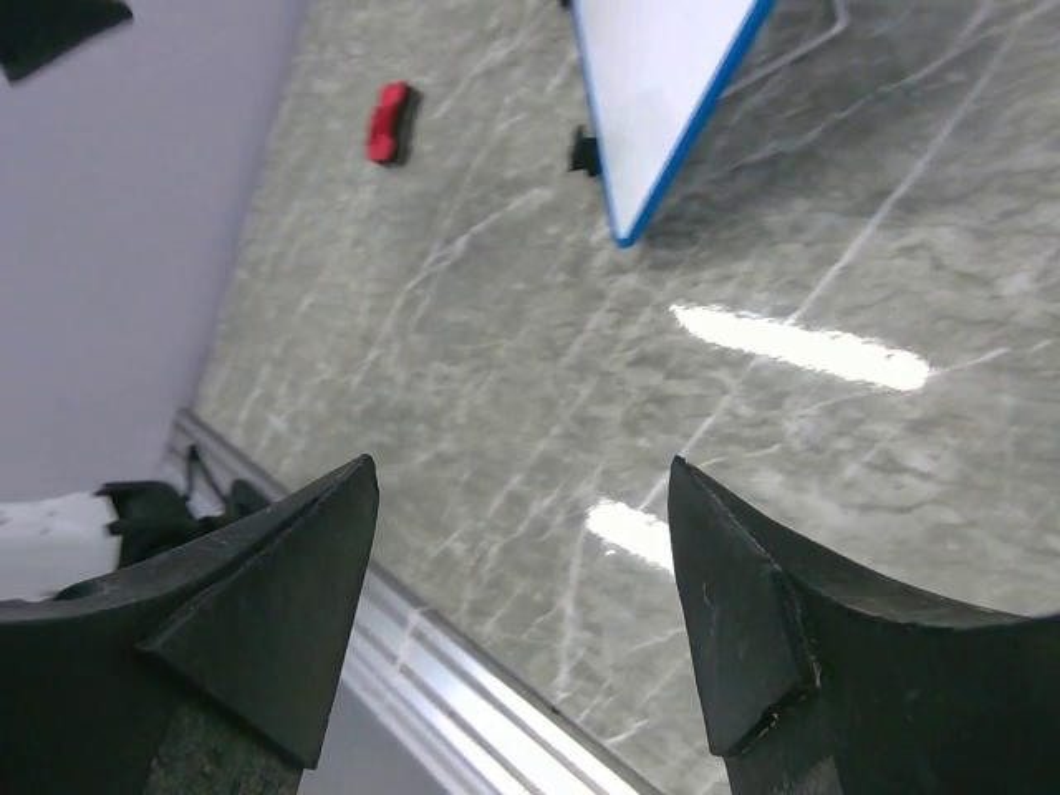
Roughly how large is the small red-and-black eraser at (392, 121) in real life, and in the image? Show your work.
Physical span ≈ 7.3 cm
Opposite edges: (384, 165), (401, 82)
Apparent span = √((401 − 384)² + (165 − 82)²) = 85 px
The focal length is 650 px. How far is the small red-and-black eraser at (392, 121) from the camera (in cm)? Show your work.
Depth = focal length × physical span ÷ apparent span = 650 × 7.3 ÷ 85 = 55.8 cm
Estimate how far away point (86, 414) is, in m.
0.735
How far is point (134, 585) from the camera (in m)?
0.077
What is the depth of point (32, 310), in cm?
67.1
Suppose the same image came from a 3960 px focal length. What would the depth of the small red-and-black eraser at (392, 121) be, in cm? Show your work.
Depth = focal length × physical span ÷ apparent span = 3960 × 7.3 ÷ 85 = 340.1 cm
